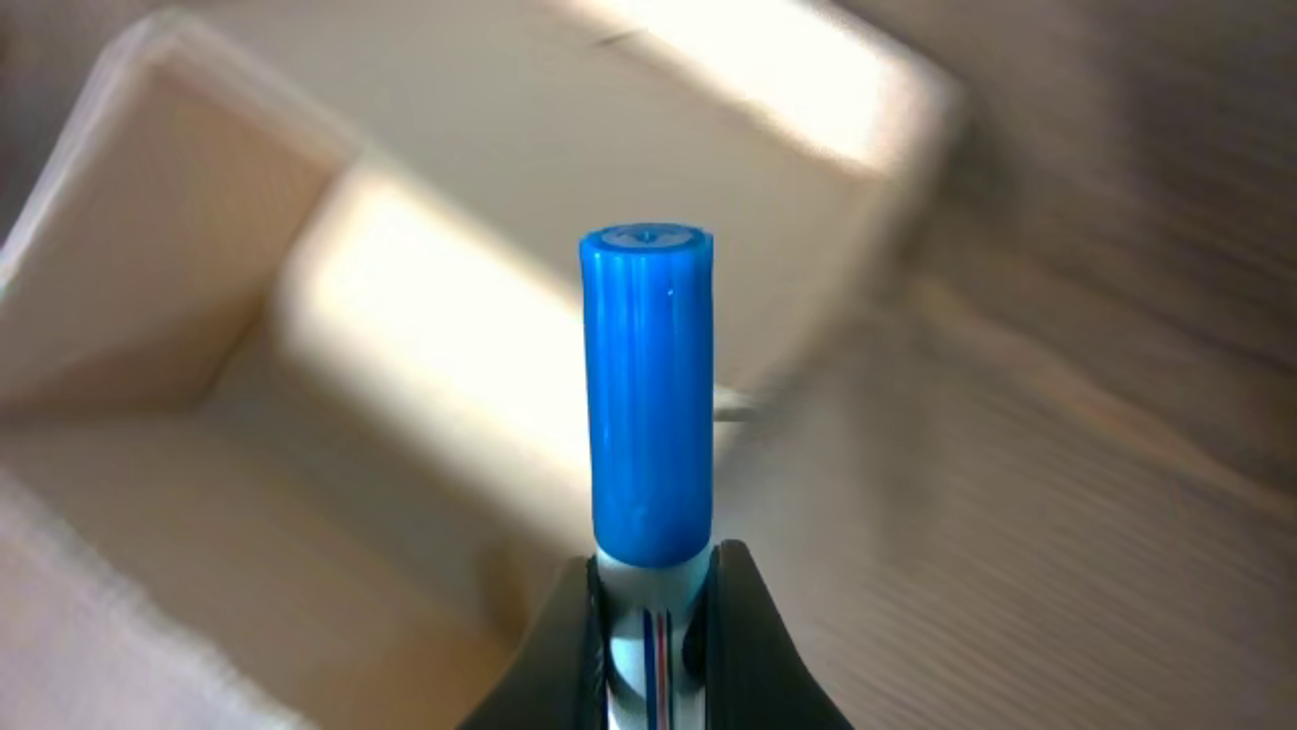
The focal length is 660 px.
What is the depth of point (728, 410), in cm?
25.5
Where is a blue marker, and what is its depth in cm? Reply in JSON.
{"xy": [645, 260], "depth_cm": 6.9}
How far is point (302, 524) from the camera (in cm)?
27.0
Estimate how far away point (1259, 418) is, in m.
0.229
